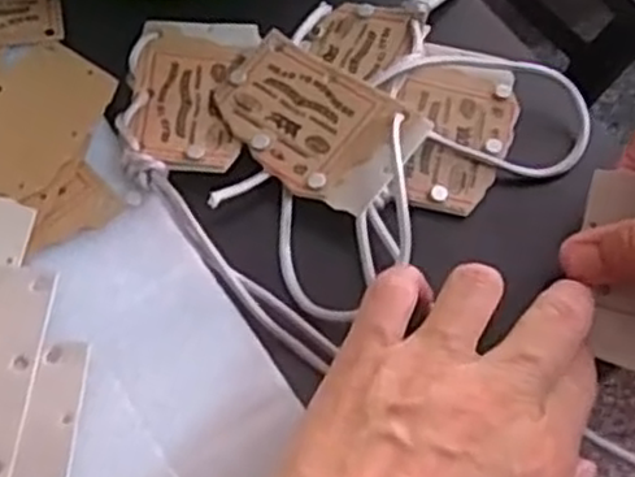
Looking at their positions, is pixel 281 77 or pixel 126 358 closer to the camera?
pixel 126 358

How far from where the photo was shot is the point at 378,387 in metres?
0.269

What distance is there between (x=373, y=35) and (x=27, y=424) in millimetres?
218

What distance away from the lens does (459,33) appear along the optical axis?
41.1 centimetres

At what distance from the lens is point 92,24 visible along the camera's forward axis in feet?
1.297

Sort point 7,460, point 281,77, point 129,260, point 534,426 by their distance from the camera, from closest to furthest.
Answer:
point 534,426
point 7,460
point 129,260
point 281,77

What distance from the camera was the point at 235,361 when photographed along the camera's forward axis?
12.64 inches

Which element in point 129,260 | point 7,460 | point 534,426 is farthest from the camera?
point 129,260

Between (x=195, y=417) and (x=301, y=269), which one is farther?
(x=301, y=269)

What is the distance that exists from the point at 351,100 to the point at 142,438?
15.6cm

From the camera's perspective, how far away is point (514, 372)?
0.897 feet

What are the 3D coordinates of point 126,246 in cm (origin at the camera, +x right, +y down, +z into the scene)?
(-7.3, 0.3, 34.0)

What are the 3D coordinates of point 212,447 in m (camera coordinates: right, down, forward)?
(-0.036, 0.071, 0.307)

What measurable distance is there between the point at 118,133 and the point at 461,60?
0.505ft

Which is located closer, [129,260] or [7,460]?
[7,460]

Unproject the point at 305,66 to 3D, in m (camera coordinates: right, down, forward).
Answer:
(-0.005, -0.073, 0.376)

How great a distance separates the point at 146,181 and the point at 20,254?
2.16 inches

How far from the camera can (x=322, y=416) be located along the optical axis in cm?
26.9

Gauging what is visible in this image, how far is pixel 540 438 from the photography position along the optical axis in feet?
0.860

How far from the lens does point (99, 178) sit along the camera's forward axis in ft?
1.153

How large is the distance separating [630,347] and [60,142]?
0.236 metres

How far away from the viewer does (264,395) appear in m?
0.316

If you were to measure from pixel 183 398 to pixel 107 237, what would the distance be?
2.79 inches
